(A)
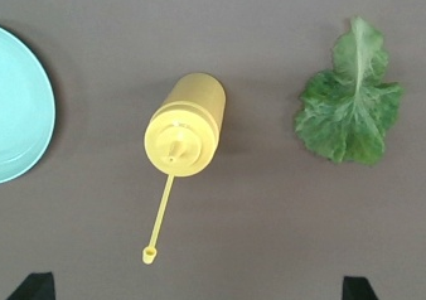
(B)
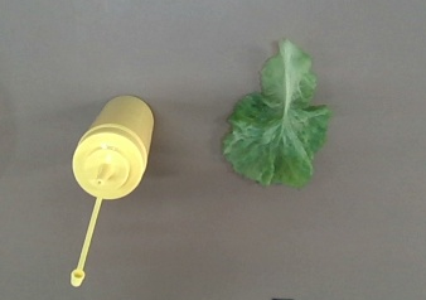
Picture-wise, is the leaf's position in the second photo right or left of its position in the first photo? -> Left.
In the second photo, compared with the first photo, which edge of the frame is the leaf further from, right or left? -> Right.
